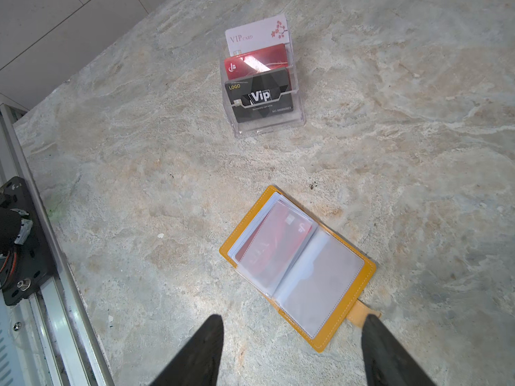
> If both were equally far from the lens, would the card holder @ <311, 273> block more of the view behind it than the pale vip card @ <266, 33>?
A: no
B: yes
B
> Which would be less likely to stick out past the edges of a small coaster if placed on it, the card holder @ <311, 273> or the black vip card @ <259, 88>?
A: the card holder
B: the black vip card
B
